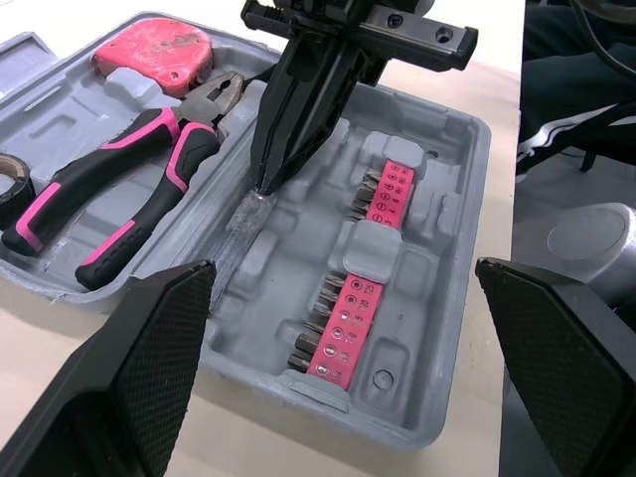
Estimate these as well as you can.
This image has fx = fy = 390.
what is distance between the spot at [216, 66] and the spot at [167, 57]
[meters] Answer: 0.036 m
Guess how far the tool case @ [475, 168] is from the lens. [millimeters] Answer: 218 mm
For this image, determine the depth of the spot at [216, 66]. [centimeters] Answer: 27.2 cm
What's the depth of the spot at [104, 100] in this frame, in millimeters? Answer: 231 mm
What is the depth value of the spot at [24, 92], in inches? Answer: 8.5 in
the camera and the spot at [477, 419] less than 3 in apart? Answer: No
